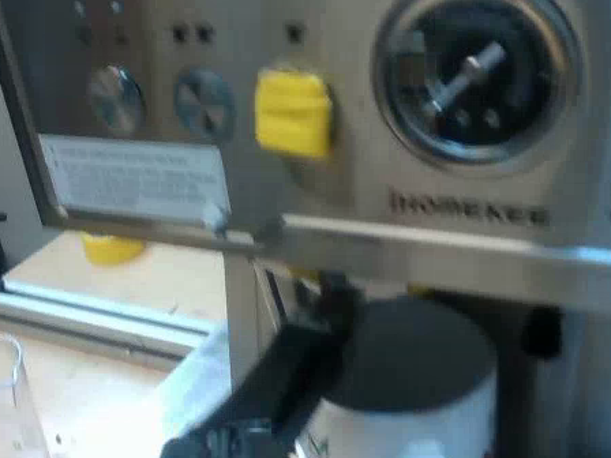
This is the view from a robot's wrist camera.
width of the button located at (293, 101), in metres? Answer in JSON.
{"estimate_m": 0.021}
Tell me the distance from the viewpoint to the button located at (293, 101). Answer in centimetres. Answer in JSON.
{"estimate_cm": 21.4}
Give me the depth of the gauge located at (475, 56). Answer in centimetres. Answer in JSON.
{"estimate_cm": 19.4}
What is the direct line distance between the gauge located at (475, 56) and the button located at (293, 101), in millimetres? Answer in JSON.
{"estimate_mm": 45}
